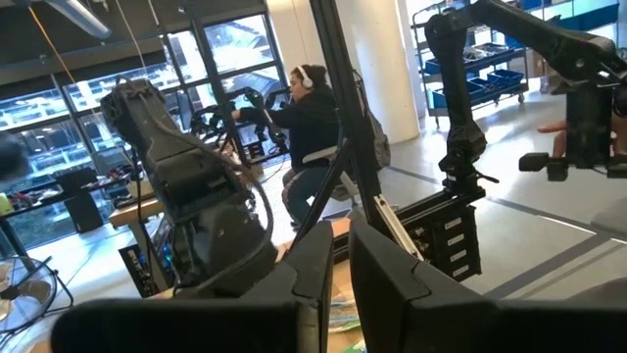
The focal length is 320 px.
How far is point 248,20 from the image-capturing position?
4.26 meters

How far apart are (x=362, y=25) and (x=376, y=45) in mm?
323

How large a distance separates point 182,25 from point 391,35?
2.73 m

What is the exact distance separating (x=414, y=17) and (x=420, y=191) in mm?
2813

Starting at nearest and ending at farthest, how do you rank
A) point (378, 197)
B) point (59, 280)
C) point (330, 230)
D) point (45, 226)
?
1. point (330, 230)
2. point (378, 197)
3. point (59, 280)
4. point (45, 226)

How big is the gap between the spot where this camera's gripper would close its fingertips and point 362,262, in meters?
0.03

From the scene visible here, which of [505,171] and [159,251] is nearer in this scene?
[159,251]

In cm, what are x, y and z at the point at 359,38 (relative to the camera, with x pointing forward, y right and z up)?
(425.4, 58.4, 189.1)

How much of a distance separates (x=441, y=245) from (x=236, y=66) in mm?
4220

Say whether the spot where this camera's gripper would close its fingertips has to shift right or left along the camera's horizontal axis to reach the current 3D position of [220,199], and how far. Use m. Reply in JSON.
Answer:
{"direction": "left", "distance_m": 0.110}

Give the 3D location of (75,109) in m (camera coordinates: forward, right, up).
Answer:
(3.846, -2.935, 0.859)

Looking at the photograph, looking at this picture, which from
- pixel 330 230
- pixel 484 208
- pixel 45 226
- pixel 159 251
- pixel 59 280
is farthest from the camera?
pixel 45 226

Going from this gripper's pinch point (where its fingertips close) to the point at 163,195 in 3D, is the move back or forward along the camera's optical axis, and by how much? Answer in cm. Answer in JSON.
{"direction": "forward", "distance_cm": 20.8}

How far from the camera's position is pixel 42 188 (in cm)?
355.2

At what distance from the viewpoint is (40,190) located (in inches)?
139.77

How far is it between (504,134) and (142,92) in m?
4.11

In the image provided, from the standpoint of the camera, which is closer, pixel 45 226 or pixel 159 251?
pixel 159 251

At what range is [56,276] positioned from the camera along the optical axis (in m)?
2.79

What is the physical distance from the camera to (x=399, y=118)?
4.40m

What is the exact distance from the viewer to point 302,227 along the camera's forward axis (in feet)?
2.07

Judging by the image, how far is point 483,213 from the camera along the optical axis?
227.0 cm

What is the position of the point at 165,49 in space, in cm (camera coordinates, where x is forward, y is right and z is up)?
(408.1, -195.0, 168.2)

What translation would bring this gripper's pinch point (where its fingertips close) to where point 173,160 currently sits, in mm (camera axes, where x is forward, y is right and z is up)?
(217, -156, 39)

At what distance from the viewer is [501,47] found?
14.972 feet

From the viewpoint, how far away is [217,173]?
13.45 inches

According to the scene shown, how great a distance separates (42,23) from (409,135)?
15.443 ft

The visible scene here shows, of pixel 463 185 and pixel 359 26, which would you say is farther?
pixel 359 26
